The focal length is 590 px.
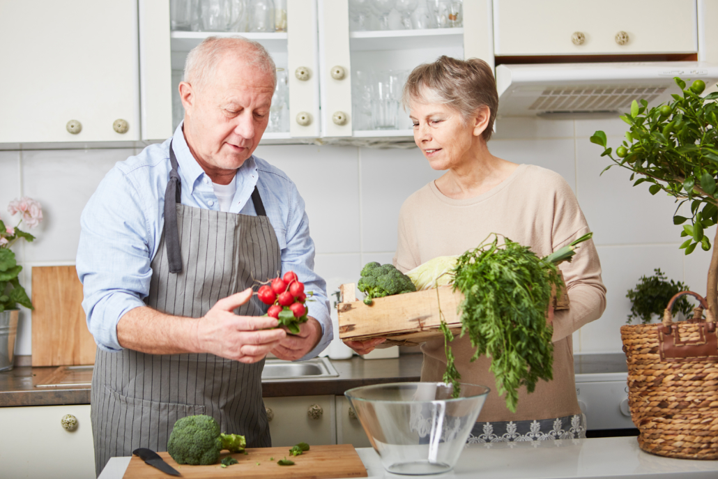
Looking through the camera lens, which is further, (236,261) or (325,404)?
(325,404)

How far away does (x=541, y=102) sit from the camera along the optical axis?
2.16 metres

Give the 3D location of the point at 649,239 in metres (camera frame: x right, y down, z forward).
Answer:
(1.18, 0.00, 2.39)

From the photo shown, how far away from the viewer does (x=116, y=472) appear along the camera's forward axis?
38.9 inches

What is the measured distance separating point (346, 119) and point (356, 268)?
632 mm

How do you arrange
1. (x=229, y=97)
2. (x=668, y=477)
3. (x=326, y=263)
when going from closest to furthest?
(x=668, y=477), (x=229, y=97), (x=326, y=263)

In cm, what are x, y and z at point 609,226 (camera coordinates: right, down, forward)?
(102, -5, 239)

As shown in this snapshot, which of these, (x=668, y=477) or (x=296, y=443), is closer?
(x=668, y=477)

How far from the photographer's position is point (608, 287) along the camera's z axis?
2387 millimetres

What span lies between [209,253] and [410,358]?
1109 millimetres

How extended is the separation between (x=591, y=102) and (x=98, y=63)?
5.76 feet

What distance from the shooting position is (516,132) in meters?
2.38

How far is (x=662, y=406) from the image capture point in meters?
1.00

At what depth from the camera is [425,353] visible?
1447 millimetres

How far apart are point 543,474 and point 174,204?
0.90 metres

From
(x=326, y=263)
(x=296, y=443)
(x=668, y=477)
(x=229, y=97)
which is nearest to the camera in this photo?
(x=668, y=477)

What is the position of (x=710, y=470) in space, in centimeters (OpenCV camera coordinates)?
(57, 37, 94)

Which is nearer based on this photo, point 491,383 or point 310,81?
point 491,383

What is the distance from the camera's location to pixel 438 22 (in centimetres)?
208

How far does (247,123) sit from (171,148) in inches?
8.9

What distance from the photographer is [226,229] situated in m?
1.32

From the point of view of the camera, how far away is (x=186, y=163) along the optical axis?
1.33m

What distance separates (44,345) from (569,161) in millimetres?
2140
